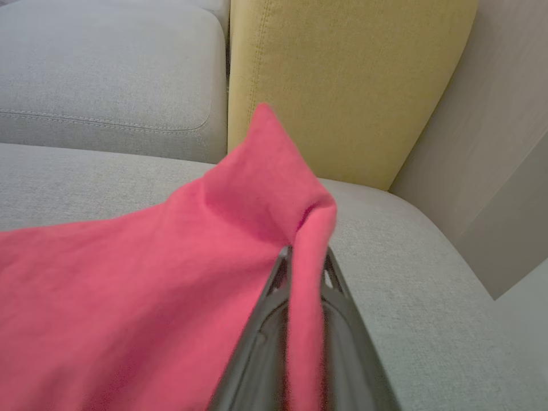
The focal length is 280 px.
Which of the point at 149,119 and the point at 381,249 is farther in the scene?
the point at 149,119

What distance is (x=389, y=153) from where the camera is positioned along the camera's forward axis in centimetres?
46.1

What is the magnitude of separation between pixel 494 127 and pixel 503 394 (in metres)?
0.299

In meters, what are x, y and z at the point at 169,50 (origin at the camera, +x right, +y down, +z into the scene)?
(-0.246, -0.368, 0.695)

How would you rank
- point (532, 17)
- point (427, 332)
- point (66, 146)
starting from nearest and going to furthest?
point (427, 332)
point (532, 17)
point (66, 146)

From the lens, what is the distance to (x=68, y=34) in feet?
2.061

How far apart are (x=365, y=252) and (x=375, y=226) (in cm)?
5.5

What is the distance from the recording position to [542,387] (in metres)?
0.207

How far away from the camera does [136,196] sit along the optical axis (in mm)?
277

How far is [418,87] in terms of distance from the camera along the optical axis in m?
0.386

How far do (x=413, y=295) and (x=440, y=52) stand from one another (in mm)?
322

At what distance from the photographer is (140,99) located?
0.491 m

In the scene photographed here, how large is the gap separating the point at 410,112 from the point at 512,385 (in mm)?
354

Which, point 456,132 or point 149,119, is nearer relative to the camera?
point 456,132

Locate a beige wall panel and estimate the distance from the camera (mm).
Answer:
(535, 114), 287 mm

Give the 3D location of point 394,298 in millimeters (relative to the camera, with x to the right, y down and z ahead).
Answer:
(106, 83, 242)

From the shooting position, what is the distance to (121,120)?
0.453 metres

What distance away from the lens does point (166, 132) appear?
18.55 inches
